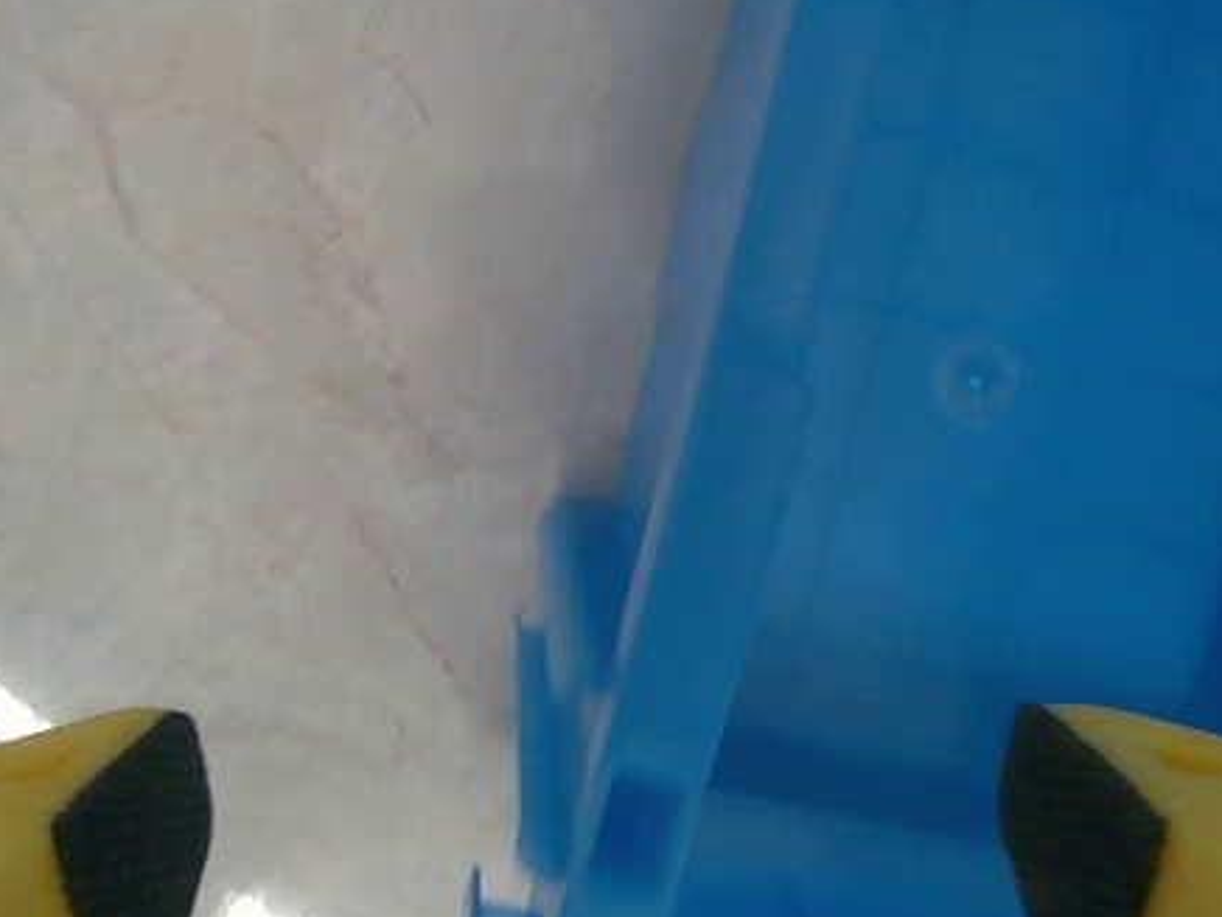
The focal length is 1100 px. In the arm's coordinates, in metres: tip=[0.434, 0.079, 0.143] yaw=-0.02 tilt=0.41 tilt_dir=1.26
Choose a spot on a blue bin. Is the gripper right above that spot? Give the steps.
Blue bin: at (1080, 337)
Spot straight below the gripper: (588, 711)
Offset right in the picture ≈ 0.110 m
Offset up in the picture ≈ 0.028 m
Picture right, in the arm's axes = (cos(yaw), sin(yaw)) = (cos(-0.02), sin(-0.02)) = (1.000, -0.020)
Picture up, in the arm's axes = (-sin(yaw), cos(yaw)) = (0.020, 1.000)
Move = offset right × picture right + offset up × picture up = 0.110 × (1.000, -0.020) + 0.028 × (0.020, 1.000) = (0.111, 0.026) m
Target = tip + move = (0.434, 0.079) + (0.111, 0.026) = (0.545, 0.105) m
Length of the move = √(0.111² + 0.026²) = 0.114 m
Lined up (within 0.02 m)? 0.114 ≥ 0.02, so no
